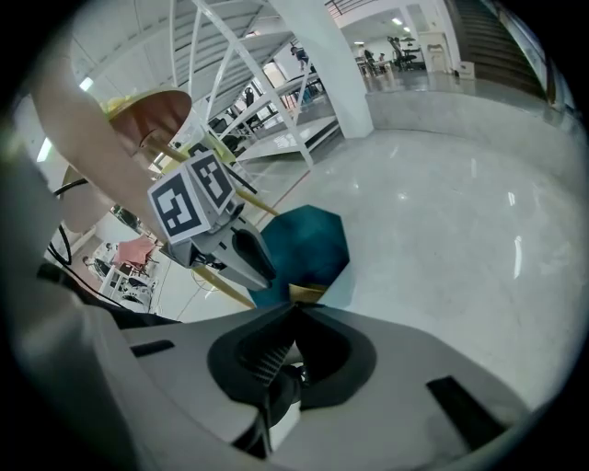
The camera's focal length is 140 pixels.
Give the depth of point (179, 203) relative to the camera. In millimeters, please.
Estimated at 104 mm.
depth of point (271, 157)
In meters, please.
It's 1.803 m away.
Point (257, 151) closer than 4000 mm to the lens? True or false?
true
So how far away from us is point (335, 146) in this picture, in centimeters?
Roughly 109.1 cm from the viewpoint.
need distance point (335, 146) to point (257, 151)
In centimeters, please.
It comes to 118.2 cm.
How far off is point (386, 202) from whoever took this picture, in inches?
21.9 in.
